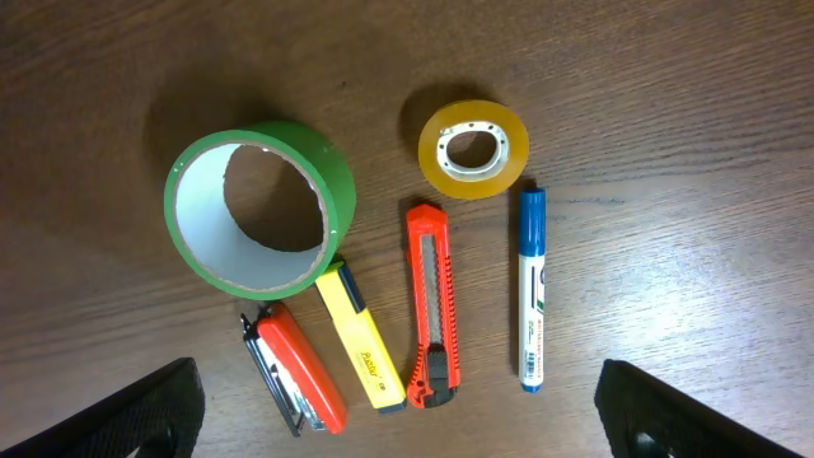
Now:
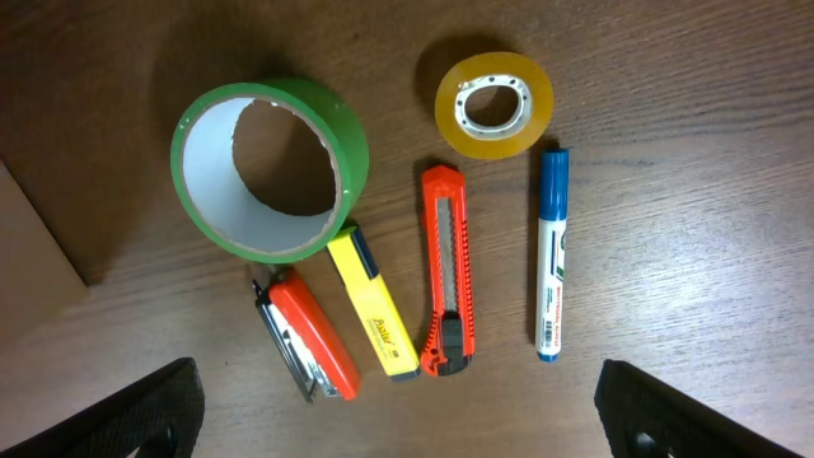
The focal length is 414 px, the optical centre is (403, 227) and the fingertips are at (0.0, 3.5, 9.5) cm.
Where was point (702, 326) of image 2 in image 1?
[678, 355]
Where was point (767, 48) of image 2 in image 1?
[721, 99]
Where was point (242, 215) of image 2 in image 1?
[232, 253]
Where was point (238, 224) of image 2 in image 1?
[228, 262]
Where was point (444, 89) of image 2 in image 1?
[427, 134]
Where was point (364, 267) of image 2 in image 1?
[351, 302]
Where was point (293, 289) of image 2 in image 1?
[281, 323]
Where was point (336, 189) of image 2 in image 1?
[324, 229]
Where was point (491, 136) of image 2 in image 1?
[472, 178]
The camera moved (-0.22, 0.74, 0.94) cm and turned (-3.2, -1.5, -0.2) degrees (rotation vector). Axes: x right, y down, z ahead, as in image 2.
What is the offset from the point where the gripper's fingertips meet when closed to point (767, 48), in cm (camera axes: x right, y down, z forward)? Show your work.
In image 1: (721, 99)
Lens distortion: small
With the camera's turn undone = (721, 99) rotated by (3.2, 1.5, 0.2) degrees = (746, 71)
Disparity in y = 71 - 48 = 23 px
Pixels from centre = 71 - 227 = -156 px
Depth = (focal length × move down - pixels from centre × move ahead) / disparity = (414 × 0.74 - (-156) × 0.94) / 23 = (306.36 - (-146.64)) / 23 = 453 / 23 = 19.7 cm
Right of the camera ≈ 17.5 cm
Down from the camera ≈ -8.6 cm
From the fingertips = (right, down, depth) - fingertips = (17.5, -8.6, 19.7) - (0.0, 3.5, 9.5) = (17.5, -12.1, 10.2) cm
Would the fingertips close on that exact spot? no
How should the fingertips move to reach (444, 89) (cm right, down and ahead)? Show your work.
In image 1: (427, 134)
Lens distortion: small
With the camera's turn undone = (427, 134) rotated by (3.2, 1.5, 0.2) degrees = (439, 109)
Disparity in y = 109 - 89 = 20 px
Pixels from centre = 109 - 227 = -118 px
Depth = (focal length × move down - pixels from centre × move ahead) / disparity = (414 × 0.74 - (-118) × 0.94) / 20 = (306.36 - (-110.92)) / 20 = 417.28 / 20 = 20.9 cm
Right of the camera = (x - centre x) × depth / focal length = (444 - 403) × 20.9 / 414 = 2.1 cm
Down from the camera = (y - centre y) × depth / focal length = (89 - 227) × 20.9 / 414 = -7.0 cm
From the fingertips = (right, down, depth) - fingertips = (2.1, -7.0, 20.9) - (0.0, 3.5, 9.5) = (2.1, -10.5, 11.4) cm
Would the fingertips close on that exact spot? no
